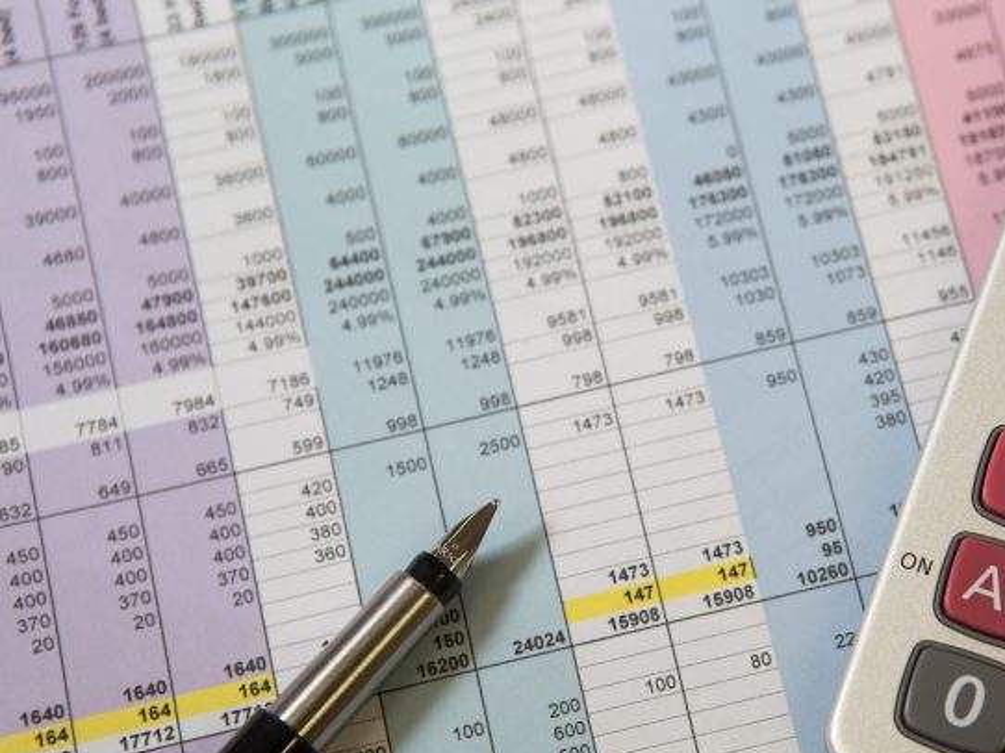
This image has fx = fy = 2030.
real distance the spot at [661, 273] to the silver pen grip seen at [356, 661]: 6.0 centimeters
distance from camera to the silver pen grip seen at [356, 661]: 22.4 centimeters
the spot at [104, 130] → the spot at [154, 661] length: 6.8 centimeters
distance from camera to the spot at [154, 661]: 23.2 centimeters
